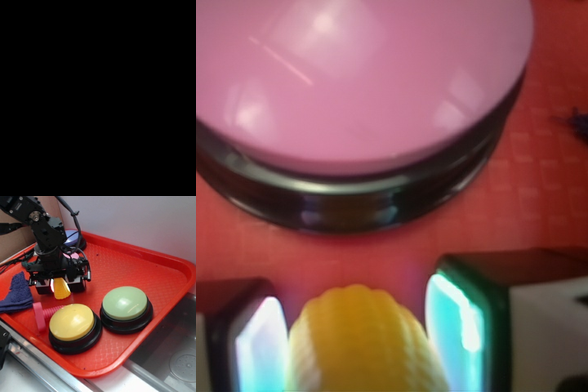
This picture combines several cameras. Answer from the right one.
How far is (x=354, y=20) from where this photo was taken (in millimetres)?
45

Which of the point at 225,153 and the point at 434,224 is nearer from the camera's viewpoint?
the point at 225,153

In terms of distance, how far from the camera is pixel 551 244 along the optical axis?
7.7 cm

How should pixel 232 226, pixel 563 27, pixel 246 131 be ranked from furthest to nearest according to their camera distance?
pixel 563 27, pixel 232 226, pixel 246 131

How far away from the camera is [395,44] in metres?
0.045

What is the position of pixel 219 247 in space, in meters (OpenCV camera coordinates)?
(-0.043, 0.013, 0.062)

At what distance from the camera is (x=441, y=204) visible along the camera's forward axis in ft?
0.228

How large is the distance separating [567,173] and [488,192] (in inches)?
1.05

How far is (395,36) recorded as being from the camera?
0.148ft

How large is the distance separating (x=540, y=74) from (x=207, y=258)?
0.114 m

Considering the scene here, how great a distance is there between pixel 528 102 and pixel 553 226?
1.51 inches

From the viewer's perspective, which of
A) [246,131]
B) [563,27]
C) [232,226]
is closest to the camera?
[246,131]

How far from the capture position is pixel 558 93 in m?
0.089

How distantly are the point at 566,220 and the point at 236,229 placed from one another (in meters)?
0.090

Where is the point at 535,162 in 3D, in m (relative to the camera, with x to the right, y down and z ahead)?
(0.042, -0.010, 0.082)

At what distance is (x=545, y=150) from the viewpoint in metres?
0.083

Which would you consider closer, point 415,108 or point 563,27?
point 415,108

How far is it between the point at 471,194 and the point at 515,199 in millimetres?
13

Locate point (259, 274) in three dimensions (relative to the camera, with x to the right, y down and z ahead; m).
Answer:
(-0.032, 0.020, 0.063)

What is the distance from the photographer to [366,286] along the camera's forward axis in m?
0.066

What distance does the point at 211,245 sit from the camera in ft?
0.204

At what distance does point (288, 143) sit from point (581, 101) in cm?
9.6

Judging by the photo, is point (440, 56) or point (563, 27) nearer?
point (440, 56)
